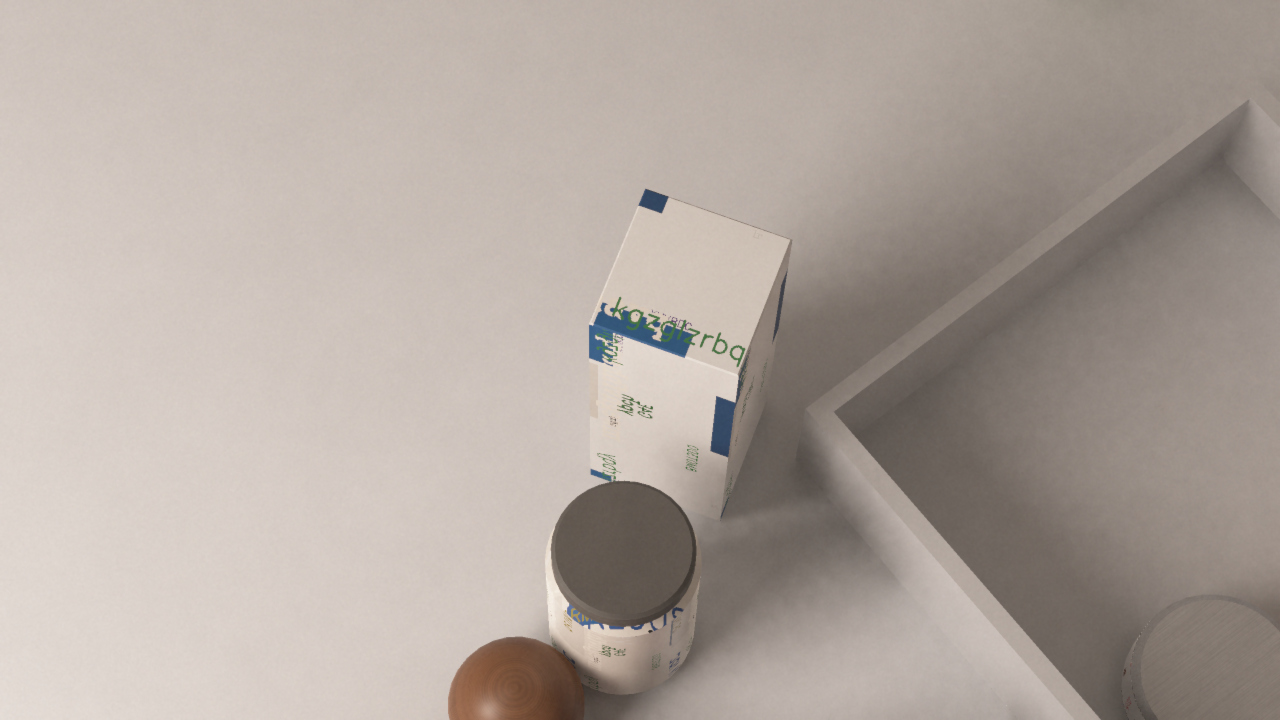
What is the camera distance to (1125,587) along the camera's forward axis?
139.6cm

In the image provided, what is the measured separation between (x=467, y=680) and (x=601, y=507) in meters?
0.116

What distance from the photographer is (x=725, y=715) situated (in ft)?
4.502

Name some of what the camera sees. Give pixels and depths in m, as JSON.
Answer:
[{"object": "jar", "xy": [623, 586], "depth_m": 1.261}]

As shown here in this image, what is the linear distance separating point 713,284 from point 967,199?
287 millimetres

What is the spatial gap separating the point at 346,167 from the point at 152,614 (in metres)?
0.265

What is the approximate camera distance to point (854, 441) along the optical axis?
1347 millimetres

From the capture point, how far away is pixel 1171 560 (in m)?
1.402

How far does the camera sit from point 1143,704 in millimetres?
1340

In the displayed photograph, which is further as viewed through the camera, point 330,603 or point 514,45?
point 514,45

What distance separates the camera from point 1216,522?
1.410 meters

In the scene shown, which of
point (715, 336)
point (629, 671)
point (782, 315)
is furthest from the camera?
point (782, 315)

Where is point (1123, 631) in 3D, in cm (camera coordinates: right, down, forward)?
(24.4, 13.7, 138.8)

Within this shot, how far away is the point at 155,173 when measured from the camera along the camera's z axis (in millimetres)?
1478

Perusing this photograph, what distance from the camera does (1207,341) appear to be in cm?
144.7

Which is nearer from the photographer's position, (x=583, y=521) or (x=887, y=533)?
(x=583, y=521)

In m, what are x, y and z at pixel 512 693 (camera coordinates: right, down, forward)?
(-0.060, 0.158, 1.306)

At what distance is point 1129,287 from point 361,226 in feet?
1.342
